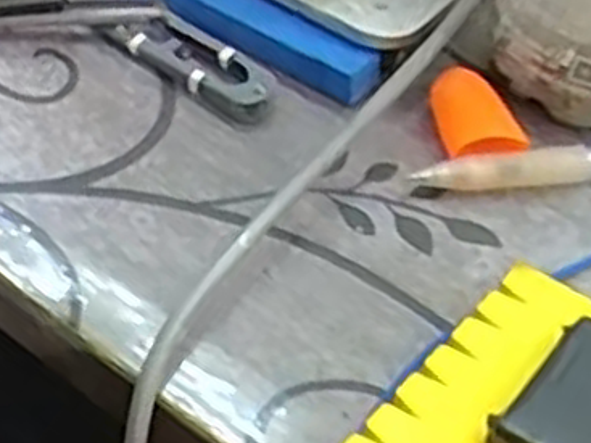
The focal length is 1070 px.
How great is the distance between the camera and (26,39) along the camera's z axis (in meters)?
0.358

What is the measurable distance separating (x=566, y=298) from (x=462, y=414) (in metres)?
0.044

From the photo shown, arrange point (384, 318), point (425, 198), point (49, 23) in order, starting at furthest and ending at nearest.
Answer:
point (49, 23) > point (425, 198) > point (384, 318)

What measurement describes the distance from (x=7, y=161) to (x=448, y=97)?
137 millimetres

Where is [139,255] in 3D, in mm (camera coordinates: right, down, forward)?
(-44, 10, 297)

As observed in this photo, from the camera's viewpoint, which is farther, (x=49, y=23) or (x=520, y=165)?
(x=49, y=23)

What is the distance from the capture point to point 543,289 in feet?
0.871

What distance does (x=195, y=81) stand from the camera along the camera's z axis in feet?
1.127

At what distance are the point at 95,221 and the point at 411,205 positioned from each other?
0.302ft

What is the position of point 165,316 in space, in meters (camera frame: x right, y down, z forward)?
(-0.035, 0.025, 0.282)

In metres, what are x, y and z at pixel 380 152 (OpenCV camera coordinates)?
(0.026, -0.021, 0.331)

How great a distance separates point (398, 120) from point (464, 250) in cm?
5.7

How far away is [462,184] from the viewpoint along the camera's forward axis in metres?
0.318

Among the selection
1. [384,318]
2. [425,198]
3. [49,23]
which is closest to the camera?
[384,318]

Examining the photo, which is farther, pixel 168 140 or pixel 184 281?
pixel 168 140

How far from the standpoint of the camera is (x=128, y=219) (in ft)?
1.002

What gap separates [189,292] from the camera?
0.289m

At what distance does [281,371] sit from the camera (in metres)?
0.274

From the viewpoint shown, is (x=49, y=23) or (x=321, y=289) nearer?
(x=321, y=289)

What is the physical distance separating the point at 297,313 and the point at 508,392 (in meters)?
0.066

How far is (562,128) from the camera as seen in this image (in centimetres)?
34.2

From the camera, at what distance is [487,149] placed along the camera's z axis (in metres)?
0.319

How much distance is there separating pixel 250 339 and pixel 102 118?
9.8 cm
